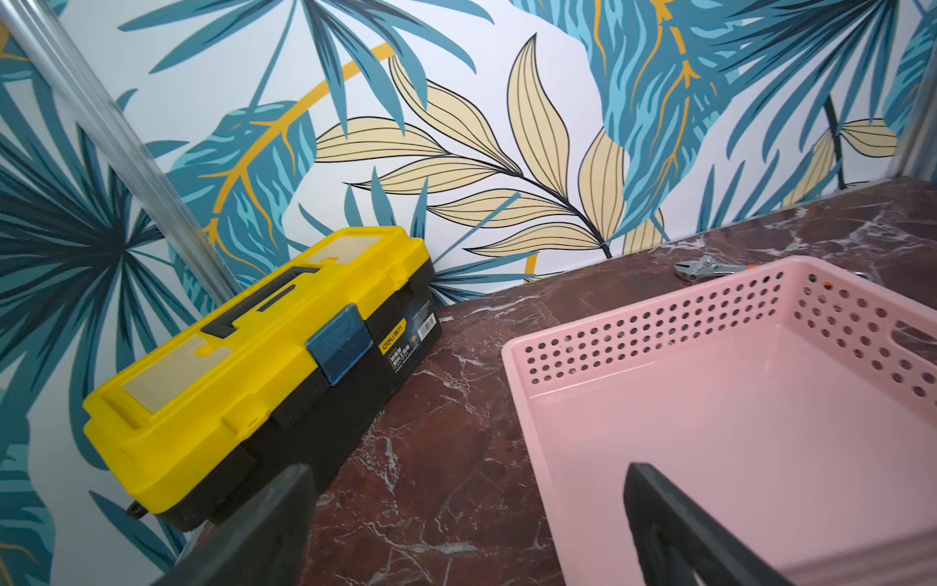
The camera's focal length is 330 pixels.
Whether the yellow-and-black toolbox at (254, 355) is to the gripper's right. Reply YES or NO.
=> NO
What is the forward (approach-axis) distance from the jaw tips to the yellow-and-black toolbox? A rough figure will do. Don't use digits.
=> seventeen centimetres
